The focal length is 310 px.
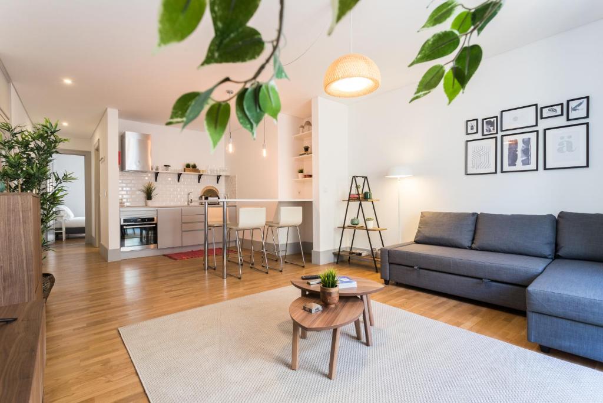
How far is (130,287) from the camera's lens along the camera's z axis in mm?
3543

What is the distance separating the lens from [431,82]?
0.44m

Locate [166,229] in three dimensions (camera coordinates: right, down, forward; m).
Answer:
(-2.50, 0.51, 5.67)

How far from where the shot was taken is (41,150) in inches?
119

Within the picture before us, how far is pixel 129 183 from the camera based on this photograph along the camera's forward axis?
5891mm

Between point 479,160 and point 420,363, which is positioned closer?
point 420,363

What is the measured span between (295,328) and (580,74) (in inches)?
141

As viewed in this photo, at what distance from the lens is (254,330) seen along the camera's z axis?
7.84 ft

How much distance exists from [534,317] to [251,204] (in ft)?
16.6

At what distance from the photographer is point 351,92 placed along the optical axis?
2.74m

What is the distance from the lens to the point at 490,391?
1.64m

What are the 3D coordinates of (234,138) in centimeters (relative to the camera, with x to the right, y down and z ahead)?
(-150, -140, 679)

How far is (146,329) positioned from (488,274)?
2.96 m

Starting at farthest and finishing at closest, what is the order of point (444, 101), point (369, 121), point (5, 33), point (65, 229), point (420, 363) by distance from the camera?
point (65, 229)
point (369, 121)
point (444, 101)
point (5, 33)
point (420, 363)

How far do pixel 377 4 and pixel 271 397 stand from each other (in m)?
2.93

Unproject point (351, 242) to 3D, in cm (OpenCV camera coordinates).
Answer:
(81, 65, 489)

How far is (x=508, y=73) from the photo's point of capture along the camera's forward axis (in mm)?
3422

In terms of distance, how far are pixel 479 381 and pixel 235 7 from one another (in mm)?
2162

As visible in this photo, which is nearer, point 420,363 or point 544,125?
point 420,363

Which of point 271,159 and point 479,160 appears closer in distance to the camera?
point 479,160

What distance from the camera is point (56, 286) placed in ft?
12.0

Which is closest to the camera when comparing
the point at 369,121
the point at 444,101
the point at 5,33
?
the point at 5,33

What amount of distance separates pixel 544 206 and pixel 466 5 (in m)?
2.15
